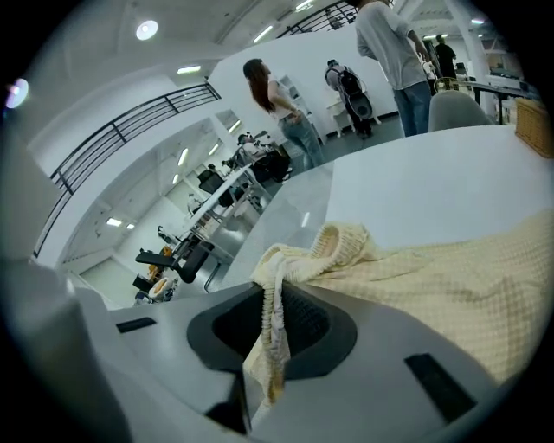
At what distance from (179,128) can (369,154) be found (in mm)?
3828

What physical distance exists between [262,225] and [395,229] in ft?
0.995

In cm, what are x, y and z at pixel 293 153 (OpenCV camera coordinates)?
(45.5, -176.6, 329.4)

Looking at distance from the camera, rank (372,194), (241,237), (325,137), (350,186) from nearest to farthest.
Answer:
(372,194) → (350,186) → (241,237) → (325,137)

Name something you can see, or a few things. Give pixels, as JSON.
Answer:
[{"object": "bunched cloth", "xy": [272, 338]}]

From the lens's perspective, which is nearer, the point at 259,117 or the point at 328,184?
the point at 328,184

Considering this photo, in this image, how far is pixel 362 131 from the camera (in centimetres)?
200.0

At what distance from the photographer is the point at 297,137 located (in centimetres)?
119.9

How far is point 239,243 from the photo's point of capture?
1.964 meters

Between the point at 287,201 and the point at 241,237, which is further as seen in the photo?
the point at 241,237

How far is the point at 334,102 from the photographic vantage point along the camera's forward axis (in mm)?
2298

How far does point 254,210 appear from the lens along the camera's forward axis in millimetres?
1725

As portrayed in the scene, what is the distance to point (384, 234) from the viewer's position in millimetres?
155

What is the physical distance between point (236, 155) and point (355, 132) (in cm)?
280.8

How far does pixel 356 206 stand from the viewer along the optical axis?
219 millimetres

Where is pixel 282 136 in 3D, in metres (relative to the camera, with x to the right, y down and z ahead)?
(0.137, -2.010, 2.863)

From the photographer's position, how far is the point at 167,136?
213.1 centimetres

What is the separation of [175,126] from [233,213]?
282.7cm
